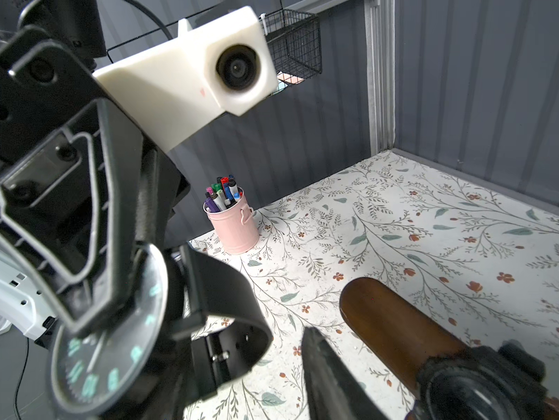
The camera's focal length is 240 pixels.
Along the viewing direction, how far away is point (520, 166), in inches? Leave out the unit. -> 19.0
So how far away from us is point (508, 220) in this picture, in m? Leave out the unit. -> 0.435
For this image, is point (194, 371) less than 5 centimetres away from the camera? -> No
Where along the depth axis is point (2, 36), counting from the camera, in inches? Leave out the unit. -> 4.2
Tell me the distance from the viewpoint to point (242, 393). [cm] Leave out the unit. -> 31.7
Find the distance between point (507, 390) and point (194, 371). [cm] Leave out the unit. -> 16.3
